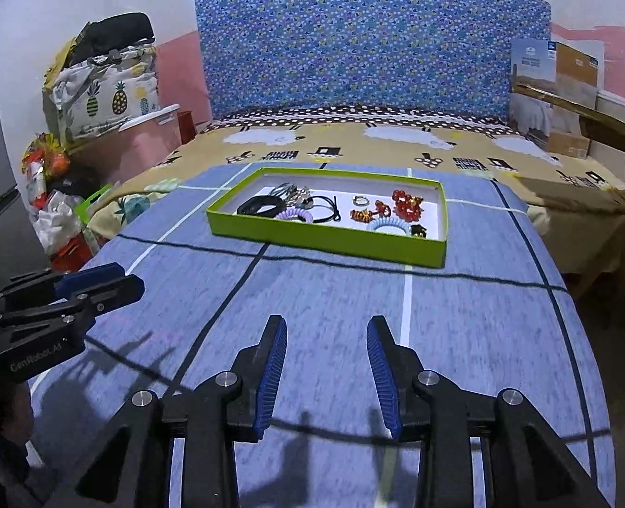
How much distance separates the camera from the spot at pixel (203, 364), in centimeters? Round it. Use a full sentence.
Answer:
The z-distance from the camera to the spot at pixel (203, 364) is 20 cm.
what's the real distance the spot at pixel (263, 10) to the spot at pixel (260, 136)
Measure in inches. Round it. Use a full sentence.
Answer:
Measured point to point, the spot at pixel (263, 10) and the spot at pixel (260, 136) are 32 in apart.
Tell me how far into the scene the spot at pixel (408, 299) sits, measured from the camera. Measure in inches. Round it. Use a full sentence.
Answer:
The camera sees the spot at pixel (408, 299) at a depth of 9 in.
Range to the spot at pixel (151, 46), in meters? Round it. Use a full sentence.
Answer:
The depth of the spot at pixel (151, 46) is 0.87 m.
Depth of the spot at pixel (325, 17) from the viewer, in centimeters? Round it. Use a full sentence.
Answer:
The camera is separated from the spot at pixel (325, 17) by 107 cm.
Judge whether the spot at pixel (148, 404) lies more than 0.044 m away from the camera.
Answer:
yes
